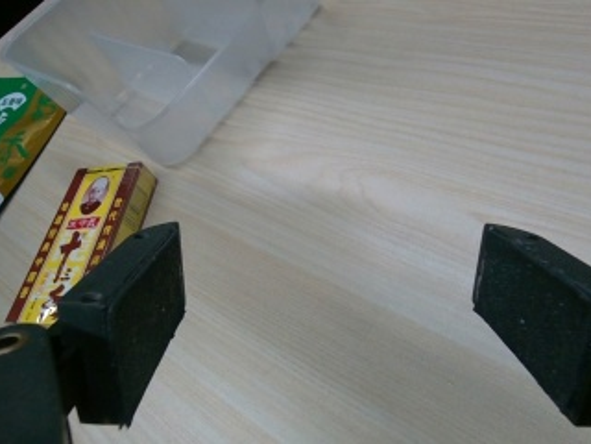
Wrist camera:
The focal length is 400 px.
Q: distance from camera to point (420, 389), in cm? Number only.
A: 18.3
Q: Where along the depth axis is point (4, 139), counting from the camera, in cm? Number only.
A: 39.2
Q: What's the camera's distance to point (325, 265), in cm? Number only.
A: 22.9
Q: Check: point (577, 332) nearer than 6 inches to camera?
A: Yes.
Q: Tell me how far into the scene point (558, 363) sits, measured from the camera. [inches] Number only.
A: 2.9
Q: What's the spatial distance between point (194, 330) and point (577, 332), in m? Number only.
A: 0.200
